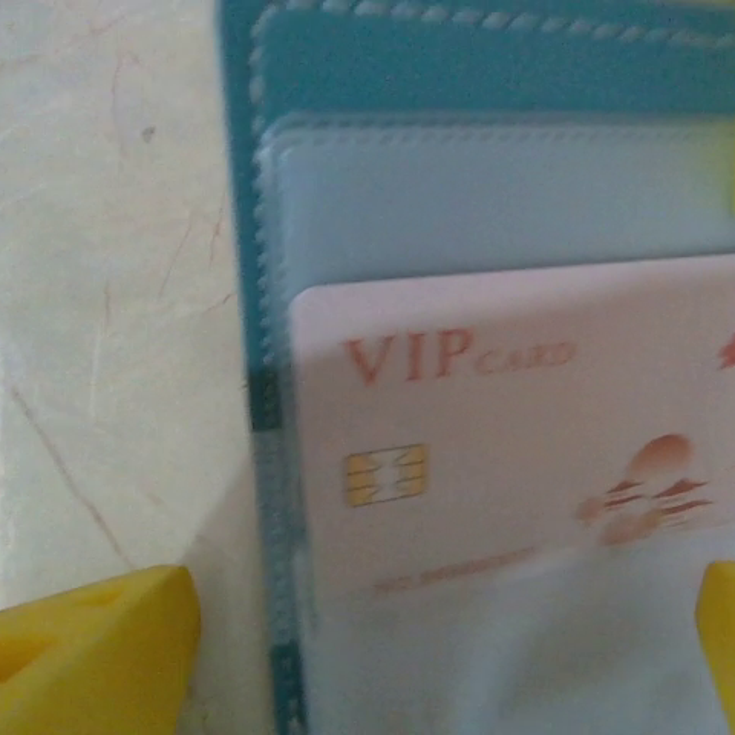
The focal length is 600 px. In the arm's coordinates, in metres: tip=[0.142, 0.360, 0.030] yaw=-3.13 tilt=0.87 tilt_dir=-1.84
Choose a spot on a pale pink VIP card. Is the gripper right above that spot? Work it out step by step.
Pale pink VIP card: at (568, 444)
Going straight down, the gripper lands at: (428, 596)
Offset right in the image: about 0.016 m
Offset up in the image: about 0.023 m
Image right, in the arm's axes = (cos(yaw), sin(yaw)) = (cos(-3.13), sin(-3.13)) = (-1.000, -0.012)
Image up, in the arm's axes = (-sin(yaw), cos(yaw)) = (0.012, -1.000)
Move = offset right * image right + offset up * image up = 0.016 * (-1.000, -0.012) + 0.023 * (0.012, -1.000) = (-0.016, -0.023) m
Target = tip + move = (0.142, 0.360) + (-0.016, -0.023) = (0.126, 0.337) m
Length of the move = sqrt((-0.016)^2 + (-0.023)^2) = 0.028 m
Lined up (within 0.02 m)? 0.028 >= 0.02, so no
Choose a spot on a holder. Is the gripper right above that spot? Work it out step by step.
Holder: at (492, 77)
Going straight down, the gripper lands at: (428, 596)
Offset right in the image: about -0.012 m (as if seen from straight overhead; perspective puts the point's pixel right of the landing spot)
Offset up in the image: about 0.047 m
Image right, in the arm's axes = (cos(yaw), sin(yaw)) = (cos(-3.13), sin(-3.13)) = (-1.000, -0.012)
Image up, in the arm's axes = (-sin(yaw), cos(yaw)) = (0.012, -1.000)
Move = offset right * image right + offset up * image up = -0.012 * (-1.000, -0.012) + 0.047 * (0.012, -1.000) = (0.013, -0.047) m
Target = tip + move = (0.142, 0.360) + (0.013, -0.047) = (0.155, 0.313) m
Length of the move = sqrt(0.013^2 + (-0.047)^2) = 0.049 m
Lined up (within 0.02 m)? 0.049 >= 0.02, so no
